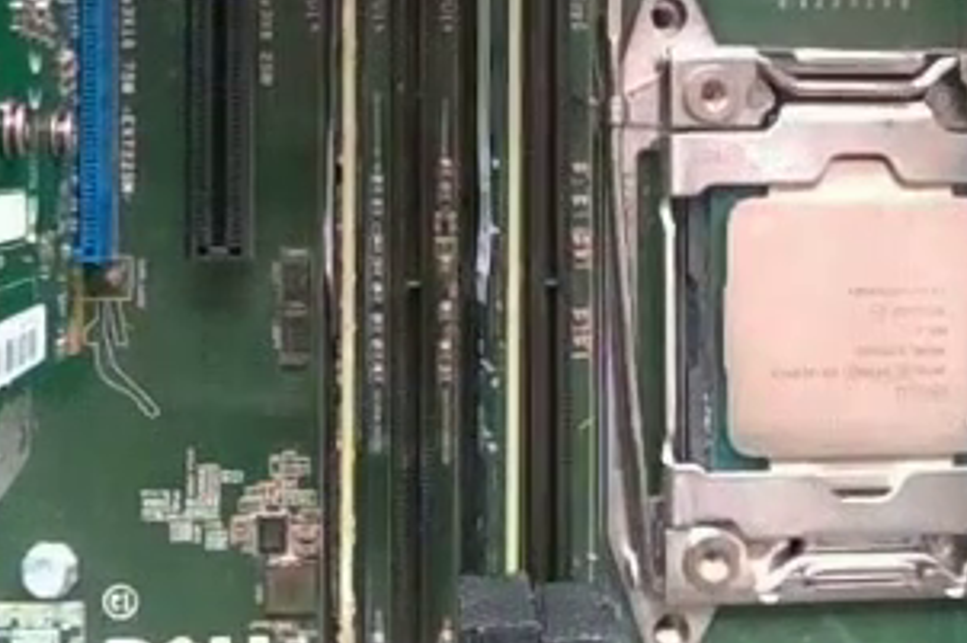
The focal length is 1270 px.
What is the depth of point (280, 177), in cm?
19.0
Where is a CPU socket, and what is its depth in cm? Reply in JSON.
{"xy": [853, 398], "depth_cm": 18.9}
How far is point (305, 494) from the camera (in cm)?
19.0
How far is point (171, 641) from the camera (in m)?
0.188
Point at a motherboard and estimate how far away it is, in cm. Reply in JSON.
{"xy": [283, 7], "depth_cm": 19.0}
